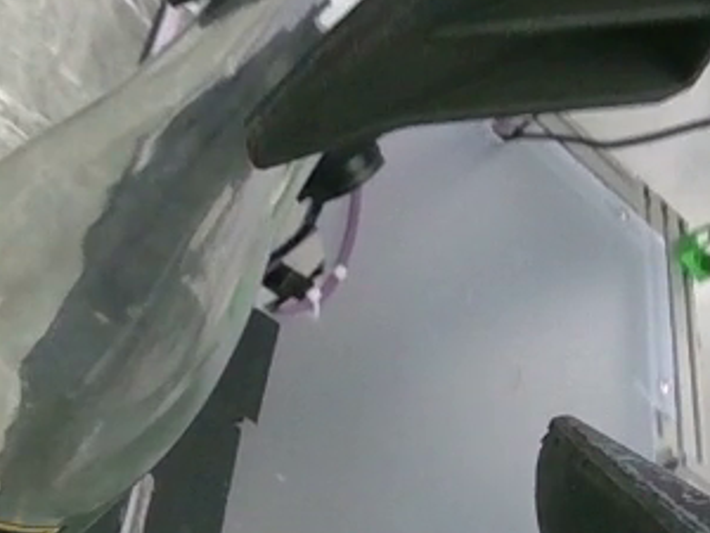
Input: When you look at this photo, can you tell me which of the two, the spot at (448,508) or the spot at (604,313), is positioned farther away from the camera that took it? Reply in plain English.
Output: The spot at (604,313) is farther.
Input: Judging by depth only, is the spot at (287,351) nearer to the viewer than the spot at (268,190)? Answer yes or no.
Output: no
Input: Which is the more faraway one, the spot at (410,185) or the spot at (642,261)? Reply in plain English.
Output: The spot at (642,261), it's more distant.
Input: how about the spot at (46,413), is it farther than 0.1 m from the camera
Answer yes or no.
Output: yes
